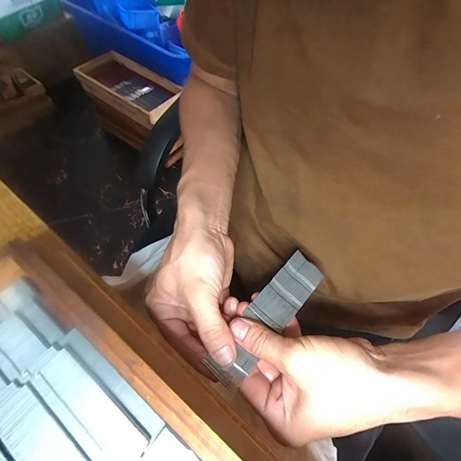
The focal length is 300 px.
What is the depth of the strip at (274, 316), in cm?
26.8
